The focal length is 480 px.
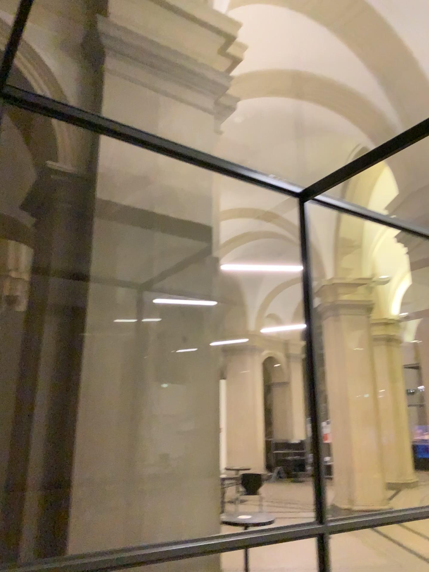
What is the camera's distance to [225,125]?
2613 mm

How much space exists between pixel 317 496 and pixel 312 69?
2.27 m

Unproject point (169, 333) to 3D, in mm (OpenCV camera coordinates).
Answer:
(-271, 328, 2941)

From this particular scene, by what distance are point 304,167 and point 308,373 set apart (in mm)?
1328

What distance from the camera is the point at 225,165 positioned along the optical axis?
2.93 m

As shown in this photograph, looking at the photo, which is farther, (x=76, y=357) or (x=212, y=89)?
(x=76, y=357)

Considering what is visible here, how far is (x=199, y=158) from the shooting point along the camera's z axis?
2848mm

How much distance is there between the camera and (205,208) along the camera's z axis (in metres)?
3.44

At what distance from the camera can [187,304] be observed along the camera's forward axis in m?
3.08

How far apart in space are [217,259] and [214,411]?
111cm

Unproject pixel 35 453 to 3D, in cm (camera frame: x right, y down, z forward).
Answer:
(-95, 92, 253)

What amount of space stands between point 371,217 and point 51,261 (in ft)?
7.75

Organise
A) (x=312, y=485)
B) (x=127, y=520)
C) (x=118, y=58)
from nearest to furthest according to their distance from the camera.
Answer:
(x=118, y=58) < (x=127, y=520) < (x=312, y=485)

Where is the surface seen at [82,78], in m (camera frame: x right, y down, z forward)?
(-0.63, -0.97, 2.28)

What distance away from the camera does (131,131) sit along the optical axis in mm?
2643

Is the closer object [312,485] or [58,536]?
[58,536]

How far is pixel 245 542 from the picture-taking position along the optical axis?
2455 millimetres

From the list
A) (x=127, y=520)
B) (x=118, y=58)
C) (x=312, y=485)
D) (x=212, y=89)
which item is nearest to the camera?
(x=118, y=58)

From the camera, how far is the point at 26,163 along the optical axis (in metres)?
2.96

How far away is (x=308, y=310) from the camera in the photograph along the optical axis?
3049 millimetres

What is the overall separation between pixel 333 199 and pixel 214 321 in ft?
3.99

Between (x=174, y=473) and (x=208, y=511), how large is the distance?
1.38 ft

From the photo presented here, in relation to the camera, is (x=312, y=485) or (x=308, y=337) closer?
(x=312, y=485)
